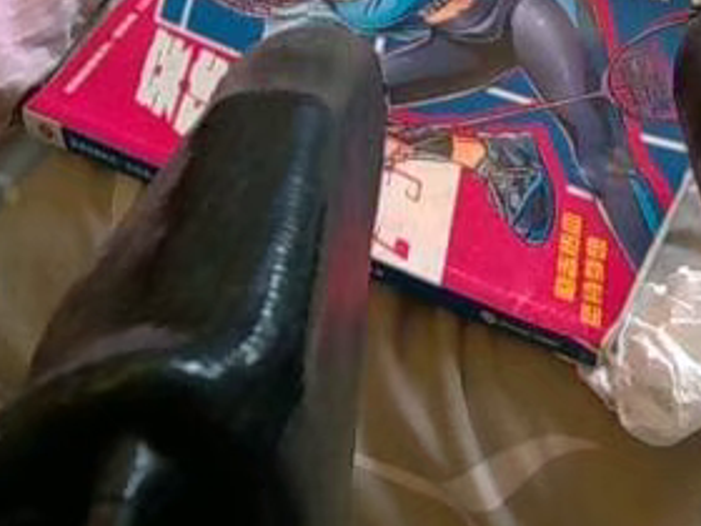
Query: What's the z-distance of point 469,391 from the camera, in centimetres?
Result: 30
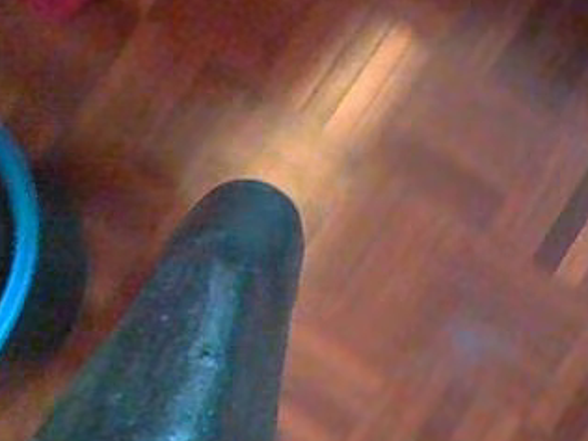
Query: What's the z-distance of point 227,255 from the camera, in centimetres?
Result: 8
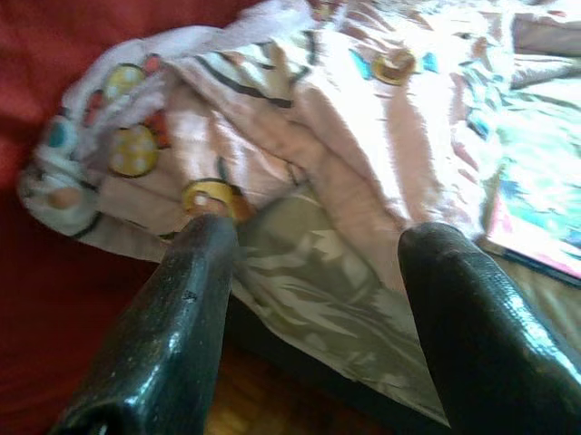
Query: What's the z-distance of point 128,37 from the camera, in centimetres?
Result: 49
